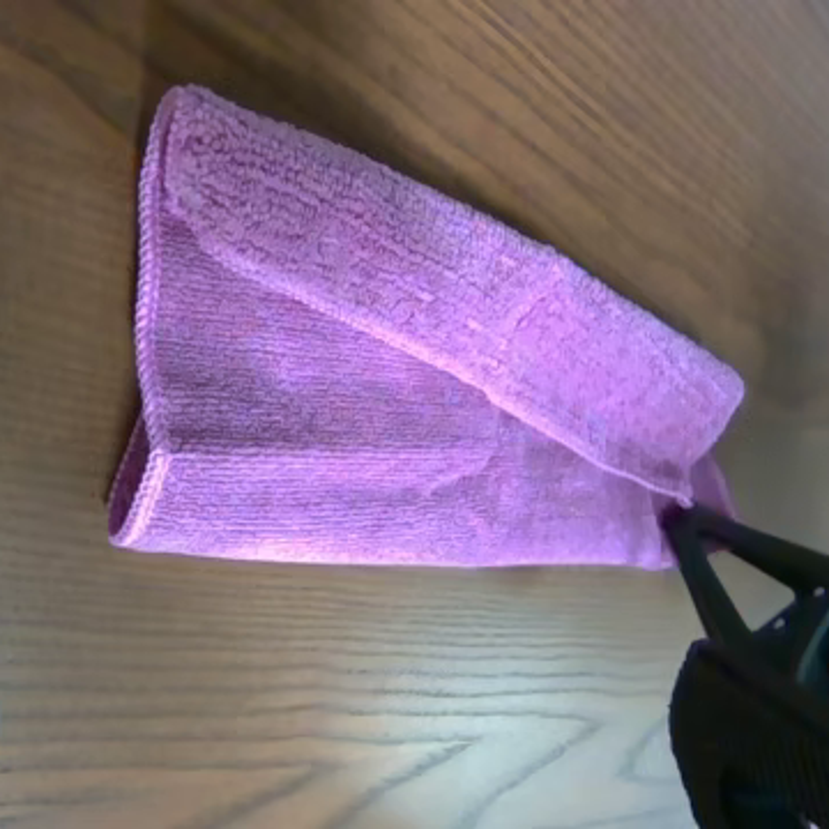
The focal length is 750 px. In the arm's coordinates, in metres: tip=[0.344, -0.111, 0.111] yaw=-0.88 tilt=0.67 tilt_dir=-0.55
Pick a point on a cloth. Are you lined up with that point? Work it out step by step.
Cloth: at (427, 406)
Where the gripper would land if lowered vertically: (26, 449)
Error right in the picture ≈ 0.128 m
Error up in the picture ≈ -0.003 m
Picture right, in the arm's axes = (cos(yaw), sin(yaw)) = (cos(-0.88), sin(-0.88)) = (0.637, -0.771)
Picture up, in the arm's axes = (-sin(yaw), cos(yaw)) = (0.771, 0.637)
Move = error right × picture right + error up × picture up = 0.128 × (0.637, -0.771) + (-0.003) × (0.771, 0.637) = (0.079, -0.101) m
New position = tip + move = (0.344, -0.111) + (0.079, -0.101) = (0.423, -0.212) m
Length of the move = √(0.079² + (-0.101)²) = 0.128 m
Lined up (within 0.02 m)? 0.128 ≥ 0.02, so no
